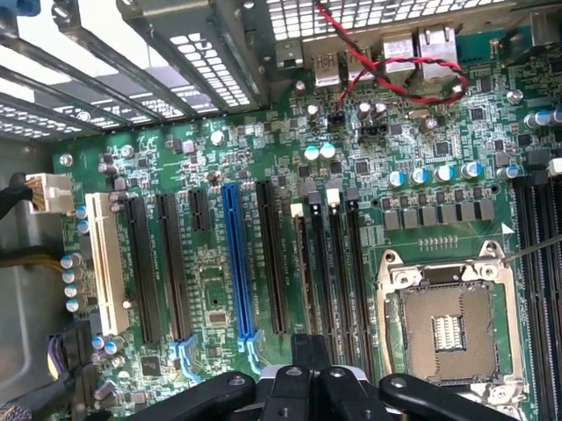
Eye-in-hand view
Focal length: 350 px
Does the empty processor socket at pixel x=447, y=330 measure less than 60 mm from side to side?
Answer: yes
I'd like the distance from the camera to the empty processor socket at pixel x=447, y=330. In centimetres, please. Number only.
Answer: 19.9
